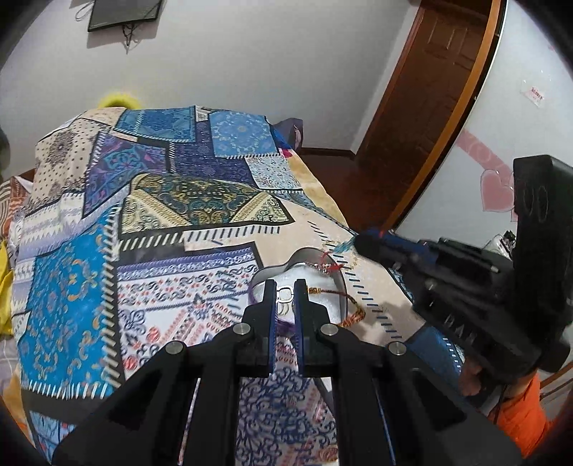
The spot at (110, 215) sits 21.2 cm from the camera.
Measured point to point, the spot at (232, 193) and the spot at (295, 48) are 136.6 cm apart.
Straight-line distance, the spot at (305, 124) to the spot at (140, 289): 173.8 cm.
The distance separating the spot at (110, 215) and the spot at (241, 126) is roughly 51.0 cm.
Between the spot at (154, 263) and the spot at (232, 193), the object deeper in the scene is the spot at (232, 193).
From where the picture was taken, the spot at (305, 124) is about 162.8 cm away.
The spot at (140, 289) sits 18.7 cm from the camera.
